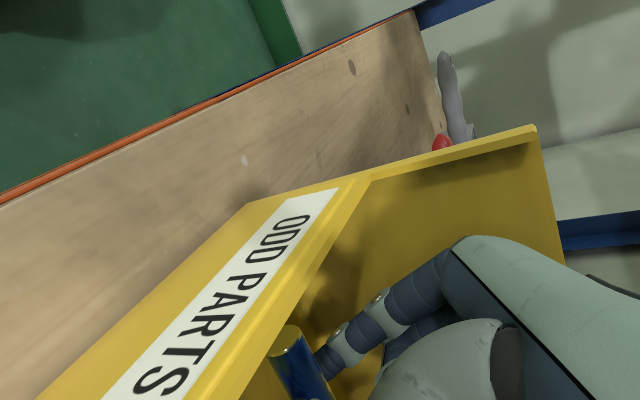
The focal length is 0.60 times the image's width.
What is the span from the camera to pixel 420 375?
0.251 feet

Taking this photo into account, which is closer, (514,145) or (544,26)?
(514,145)

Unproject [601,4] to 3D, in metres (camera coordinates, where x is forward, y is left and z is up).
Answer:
(0.854, -0.619, 0.430)

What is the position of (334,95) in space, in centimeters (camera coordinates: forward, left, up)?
(29.5, -1.1, 7.9)

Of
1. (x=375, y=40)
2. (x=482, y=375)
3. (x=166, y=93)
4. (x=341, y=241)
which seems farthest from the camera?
(x=166, y=93)

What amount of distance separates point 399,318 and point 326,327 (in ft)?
0.279

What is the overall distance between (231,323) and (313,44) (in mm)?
1156

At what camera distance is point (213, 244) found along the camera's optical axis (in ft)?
0.490

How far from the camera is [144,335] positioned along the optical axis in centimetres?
10.6

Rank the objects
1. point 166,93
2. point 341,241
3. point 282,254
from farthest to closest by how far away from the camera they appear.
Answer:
point 166,93, point 341,241, point 282,254

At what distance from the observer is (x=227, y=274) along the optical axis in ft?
0.369

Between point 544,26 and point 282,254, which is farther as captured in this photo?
point 544,26

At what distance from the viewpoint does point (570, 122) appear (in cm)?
98.6

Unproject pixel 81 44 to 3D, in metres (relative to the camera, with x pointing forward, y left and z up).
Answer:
(0.684, 0.420, 0.274)

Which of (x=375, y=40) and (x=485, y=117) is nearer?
(x=375, y=40)

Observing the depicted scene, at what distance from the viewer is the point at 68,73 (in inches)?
25.78

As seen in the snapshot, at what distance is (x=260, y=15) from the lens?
1148mm

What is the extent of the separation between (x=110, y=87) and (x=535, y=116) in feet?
3.252

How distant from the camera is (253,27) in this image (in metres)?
1.142

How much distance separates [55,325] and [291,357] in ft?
0.229

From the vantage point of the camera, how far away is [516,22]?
0.927m

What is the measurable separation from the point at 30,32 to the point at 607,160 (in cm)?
114.1

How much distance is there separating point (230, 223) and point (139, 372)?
0.275ft
